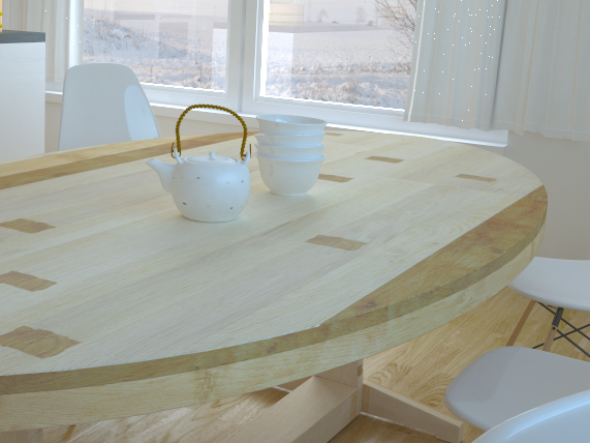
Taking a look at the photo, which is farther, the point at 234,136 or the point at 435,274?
the point at 234,136

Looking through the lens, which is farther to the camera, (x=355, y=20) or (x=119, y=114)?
(x=355, y=20)

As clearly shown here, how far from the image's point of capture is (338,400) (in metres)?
2.48

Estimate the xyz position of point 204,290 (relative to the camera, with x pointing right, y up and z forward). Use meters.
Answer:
(-0.13, -0.10, 1.30)

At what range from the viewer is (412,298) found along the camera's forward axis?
1.33m

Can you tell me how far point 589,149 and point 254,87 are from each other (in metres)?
1.62

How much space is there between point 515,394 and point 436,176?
67 cm

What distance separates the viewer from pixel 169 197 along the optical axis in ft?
6.07

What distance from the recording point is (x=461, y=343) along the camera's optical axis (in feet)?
10.6

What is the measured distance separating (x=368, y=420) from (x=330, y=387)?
0.48 ft

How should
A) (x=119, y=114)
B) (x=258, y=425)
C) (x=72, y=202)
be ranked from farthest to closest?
(x=119, y=114)
(x=258, y=425)
(x=72, y=202)

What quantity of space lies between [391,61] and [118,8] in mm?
1623

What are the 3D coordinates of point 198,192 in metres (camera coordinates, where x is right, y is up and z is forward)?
(-0.17, 0.05, 1.63)

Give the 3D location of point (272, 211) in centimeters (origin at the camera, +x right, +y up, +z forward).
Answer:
(-4, 2, 178)

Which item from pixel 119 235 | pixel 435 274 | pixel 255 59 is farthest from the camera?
pixel 255 59

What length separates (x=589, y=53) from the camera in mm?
3675

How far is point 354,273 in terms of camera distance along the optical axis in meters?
1.42

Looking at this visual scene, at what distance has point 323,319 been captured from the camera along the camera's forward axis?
3.99ft

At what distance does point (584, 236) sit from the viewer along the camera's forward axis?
3904mm

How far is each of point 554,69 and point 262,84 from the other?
1457 mm

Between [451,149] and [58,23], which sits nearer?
[451,149]

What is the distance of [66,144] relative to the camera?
283cm

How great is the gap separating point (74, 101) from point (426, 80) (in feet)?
5.63
